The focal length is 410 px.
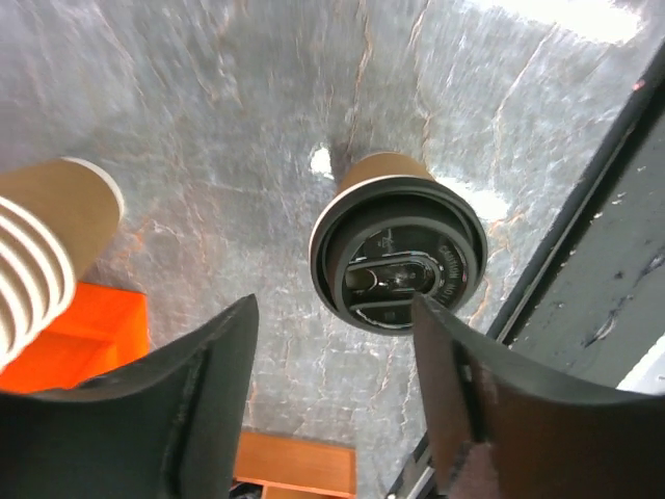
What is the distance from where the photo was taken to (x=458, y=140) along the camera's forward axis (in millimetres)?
271

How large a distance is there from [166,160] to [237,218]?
0.063 metres

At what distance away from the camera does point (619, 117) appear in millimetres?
261

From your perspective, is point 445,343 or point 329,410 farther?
point 329,410

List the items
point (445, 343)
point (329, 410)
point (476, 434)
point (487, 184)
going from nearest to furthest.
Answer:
point (476, 434), point (445, 343), point (487, 184), point (329, 410)

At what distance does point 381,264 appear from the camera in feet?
0.622

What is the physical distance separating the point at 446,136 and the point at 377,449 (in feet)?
1.097

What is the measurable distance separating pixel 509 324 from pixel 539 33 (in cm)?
22.3

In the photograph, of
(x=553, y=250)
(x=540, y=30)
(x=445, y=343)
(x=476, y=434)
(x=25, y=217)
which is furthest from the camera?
(x=553, y=250)

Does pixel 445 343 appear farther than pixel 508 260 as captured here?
No

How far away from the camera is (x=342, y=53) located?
0.811 feet

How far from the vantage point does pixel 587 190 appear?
0.944 feet

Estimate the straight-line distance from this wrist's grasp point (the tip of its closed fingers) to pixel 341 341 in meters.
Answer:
0.220

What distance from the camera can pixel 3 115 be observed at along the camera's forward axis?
0.893ft

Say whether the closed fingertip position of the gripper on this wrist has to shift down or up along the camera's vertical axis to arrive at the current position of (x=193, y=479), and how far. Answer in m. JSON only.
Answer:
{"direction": "down", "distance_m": 0.028}

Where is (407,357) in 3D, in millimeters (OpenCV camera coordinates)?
(62, 96, 367)

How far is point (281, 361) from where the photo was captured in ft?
1.231

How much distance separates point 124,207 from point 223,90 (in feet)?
0.390

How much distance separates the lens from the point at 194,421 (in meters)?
0.081

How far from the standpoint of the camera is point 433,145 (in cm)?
27.3

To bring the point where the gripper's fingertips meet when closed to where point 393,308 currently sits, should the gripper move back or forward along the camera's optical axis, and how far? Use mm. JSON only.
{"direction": "forward", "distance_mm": 57}

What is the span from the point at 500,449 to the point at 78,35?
12.07 inches

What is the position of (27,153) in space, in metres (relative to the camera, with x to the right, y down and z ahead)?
(-0.220, -0.069, 0.285)

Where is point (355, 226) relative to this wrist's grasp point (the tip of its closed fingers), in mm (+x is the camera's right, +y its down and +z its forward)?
(10, -30, 36)

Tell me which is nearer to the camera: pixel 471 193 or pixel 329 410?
pixel 471 193

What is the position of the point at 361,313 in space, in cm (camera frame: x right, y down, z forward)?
(1.1, 3.1, 20.5)

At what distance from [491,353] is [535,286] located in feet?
0.886
